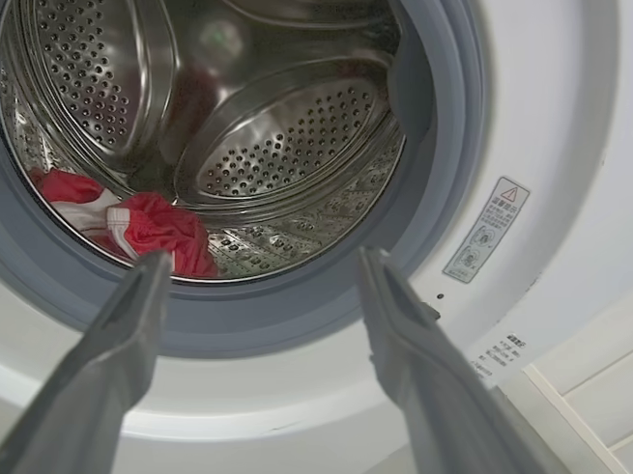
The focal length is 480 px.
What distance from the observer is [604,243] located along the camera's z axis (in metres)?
0.343

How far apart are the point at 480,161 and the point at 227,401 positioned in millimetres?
279

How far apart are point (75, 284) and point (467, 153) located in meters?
0.292

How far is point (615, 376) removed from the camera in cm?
216.8

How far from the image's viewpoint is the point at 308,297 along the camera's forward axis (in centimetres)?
38.4

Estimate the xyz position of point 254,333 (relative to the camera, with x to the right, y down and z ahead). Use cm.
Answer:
(-4.9, 7.6, 37.2)

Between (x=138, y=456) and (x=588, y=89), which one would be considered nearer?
(x=588, y=89)

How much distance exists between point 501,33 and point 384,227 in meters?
0.153

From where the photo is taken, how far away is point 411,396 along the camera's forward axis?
75mm

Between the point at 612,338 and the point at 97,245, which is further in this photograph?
the point at 612,338

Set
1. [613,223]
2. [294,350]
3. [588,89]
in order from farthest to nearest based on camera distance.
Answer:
1. [294,350]
2. [613,223]
3. [588,89]

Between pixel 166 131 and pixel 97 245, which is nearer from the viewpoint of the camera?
pixel 97 245

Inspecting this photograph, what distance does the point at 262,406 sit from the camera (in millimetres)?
415

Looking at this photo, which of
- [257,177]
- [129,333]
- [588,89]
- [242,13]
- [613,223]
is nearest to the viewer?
[129,333]

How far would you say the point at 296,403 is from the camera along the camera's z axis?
0.415 meters

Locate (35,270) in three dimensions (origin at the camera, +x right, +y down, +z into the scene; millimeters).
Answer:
(-197, 24, 317)

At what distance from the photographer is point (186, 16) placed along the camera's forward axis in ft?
1.902

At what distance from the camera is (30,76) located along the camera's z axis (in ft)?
1.951

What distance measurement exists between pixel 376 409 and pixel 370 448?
0.186 feet

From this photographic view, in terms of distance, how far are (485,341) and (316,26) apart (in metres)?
0.438

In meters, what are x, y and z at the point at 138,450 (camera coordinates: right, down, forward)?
(-0.154, 0.185, 0.399)

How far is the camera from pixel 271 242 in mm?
678

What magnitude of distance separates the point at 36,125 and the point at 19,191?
12.03 inches
